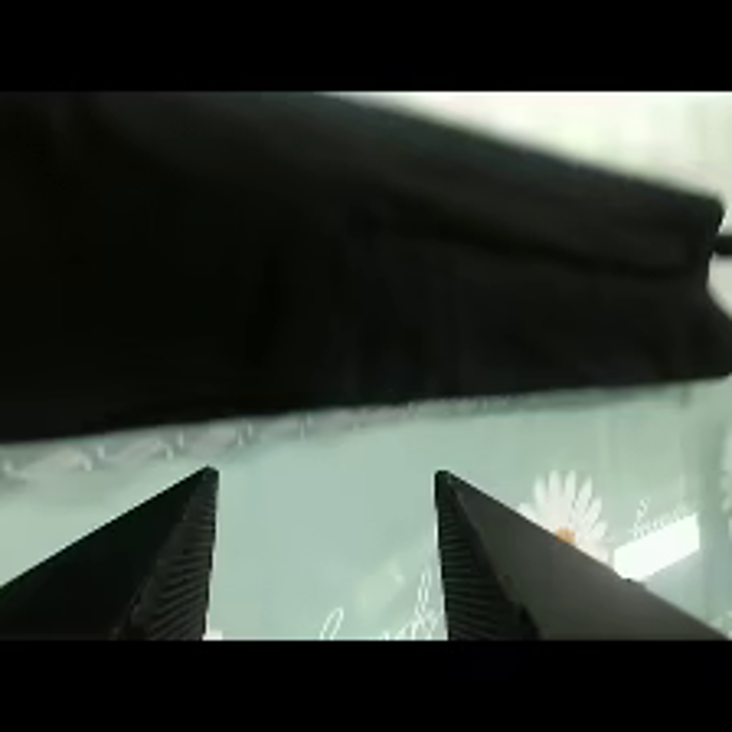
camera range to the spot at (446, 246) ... 17.2 in
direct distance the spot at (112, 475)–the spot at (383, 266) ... 7.0 in
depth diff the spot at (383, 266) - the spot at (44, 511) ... 4.6 in
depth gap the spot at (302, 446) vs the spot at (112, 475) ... 2.4 in
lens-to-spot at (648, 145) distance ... 23.1 in
